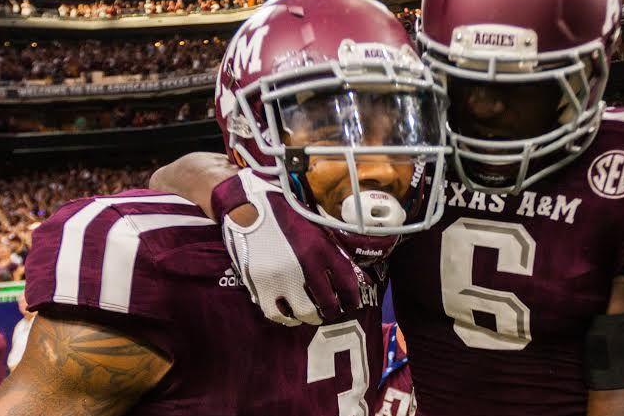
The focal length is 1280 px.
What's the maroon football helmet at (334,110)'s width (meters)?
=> roughly 0.227 meters
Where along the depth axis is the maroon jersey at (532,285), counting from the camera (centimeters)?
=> roughly 160.5 centimeters
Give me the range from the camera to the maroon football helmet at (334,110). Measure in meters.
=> roughly 1.443 meters
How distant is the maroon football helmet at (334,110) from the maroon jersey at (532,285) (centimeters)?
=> roughly 34.5 centimeters
